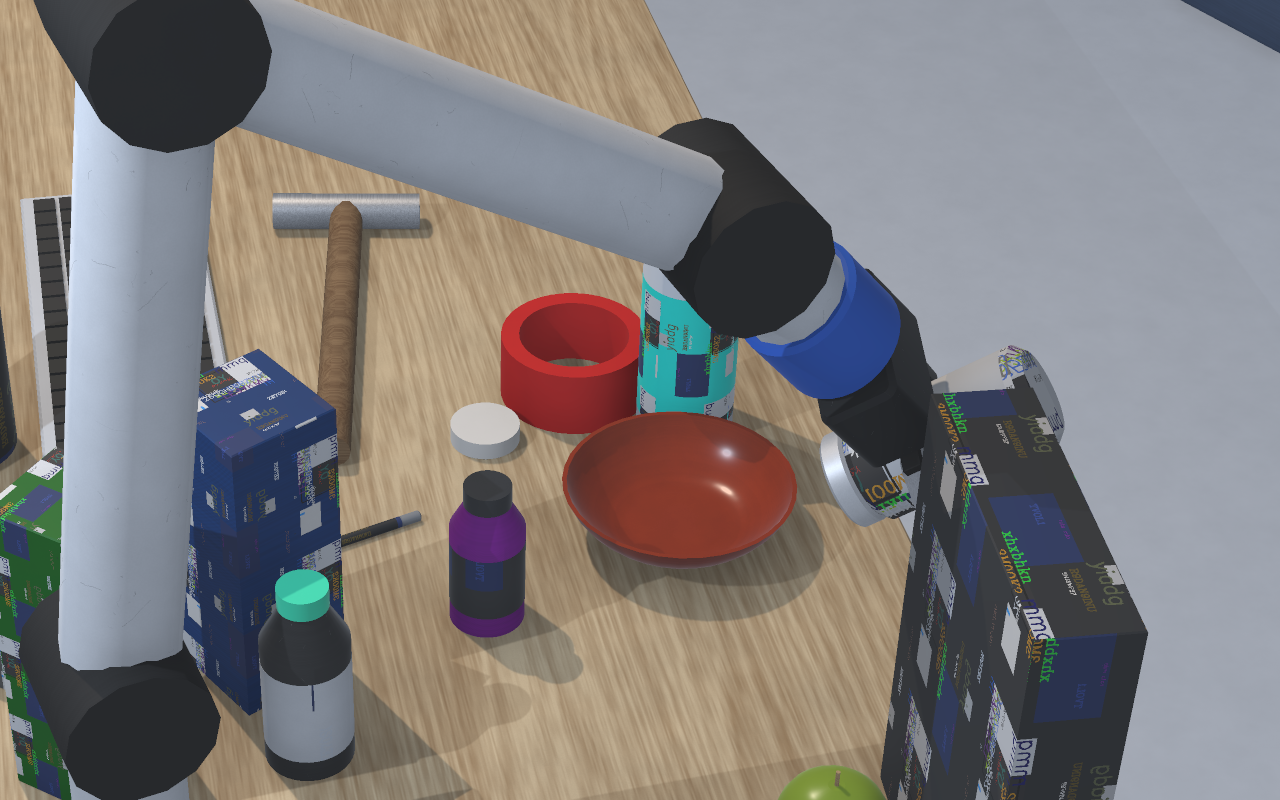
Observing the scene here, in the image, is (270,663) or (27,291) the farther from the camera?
(27,291)

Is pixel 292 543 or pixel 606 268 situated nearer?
pixel 292 543

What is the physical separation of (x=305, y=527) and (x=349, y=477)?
0.234 m

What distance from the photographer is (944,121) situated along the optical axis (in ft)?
11.675

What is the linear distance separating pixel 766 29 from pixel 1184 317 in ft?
2.788

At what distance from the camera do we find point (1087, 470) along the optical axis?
9.670 ft

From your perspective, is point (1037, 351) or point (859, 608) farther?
point (1037, 351)

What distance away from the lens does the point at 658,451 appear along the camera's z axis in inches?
68.73

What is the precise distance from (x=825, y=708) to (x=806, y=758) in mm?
45

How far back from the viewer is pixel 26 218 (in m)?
1.948

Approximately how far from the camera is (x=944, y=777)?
1.386m

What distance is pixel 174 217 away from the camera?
114.3 centimetres

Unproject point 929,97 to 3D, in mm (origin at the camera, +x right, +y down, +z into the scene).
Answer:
(401, -419, 3610)

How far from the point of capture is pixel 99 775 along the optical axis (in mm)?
1292

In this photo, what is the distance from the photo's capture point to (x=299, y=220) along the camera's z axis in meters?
1.961

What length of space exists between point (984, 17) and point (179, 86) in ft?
9.290

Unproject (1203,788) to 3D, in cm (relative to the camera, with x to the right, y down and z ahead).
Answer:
(55.1, 38.0, 254.8)
